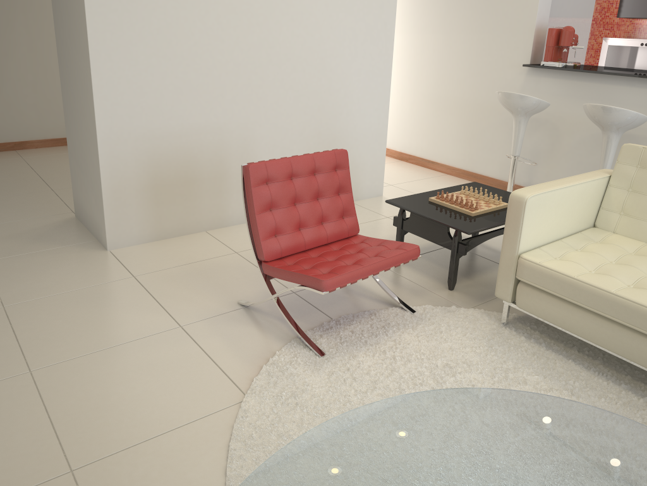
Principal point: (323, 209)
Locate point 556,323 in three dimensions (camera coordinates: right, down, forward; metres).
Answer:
(1.12, 0.55, 2.68)

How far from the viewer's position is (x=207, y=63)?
150 inches

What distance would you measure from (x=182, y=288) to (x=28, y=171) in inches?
125

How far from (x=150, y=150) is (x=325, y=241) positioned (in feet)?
4.73

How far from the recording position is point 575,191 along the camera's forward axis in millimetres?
2979

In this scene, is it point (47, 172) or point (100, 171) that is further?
point (47, 172)

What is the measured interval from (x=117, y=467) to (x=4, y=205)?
10.8 feet

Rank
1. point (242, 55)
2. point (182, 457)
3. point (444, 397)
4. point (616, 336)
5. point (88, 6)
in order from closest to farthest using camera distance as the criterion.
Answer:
point (444, 397), point (182, 457), point (616, 336), point (88, 6), point (242, 55)

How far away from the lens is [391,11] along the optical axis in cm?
463

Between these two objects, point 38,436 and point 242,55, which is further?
point 242,55

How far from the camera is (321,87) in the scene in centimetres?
442

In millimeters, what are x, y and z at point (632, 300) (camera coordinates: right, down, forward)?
(1306, 382, 2366)

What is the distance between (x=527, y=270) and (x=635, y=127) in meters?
2.05

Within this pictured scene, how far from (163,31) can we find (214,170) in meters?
1.01

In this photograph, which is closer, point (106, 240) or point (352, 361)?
point (352, 361)

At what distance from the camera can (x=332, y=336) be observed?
2.81m

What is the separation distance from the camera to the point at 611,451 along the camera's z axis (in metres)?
1.55

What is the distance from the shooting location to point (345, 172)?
3.23 m

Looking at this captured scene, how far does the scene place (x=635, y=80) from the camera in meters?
4.35

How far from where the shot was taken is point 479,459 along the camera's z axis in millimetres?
1505

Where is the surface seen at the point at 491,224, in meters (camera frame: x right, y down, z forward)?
(0.98, 0.09, 3.26)

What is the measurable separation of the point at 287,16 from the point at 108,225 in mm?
1938

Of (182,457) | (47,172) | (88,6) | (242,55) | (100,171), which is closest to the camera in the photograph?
(182,457)
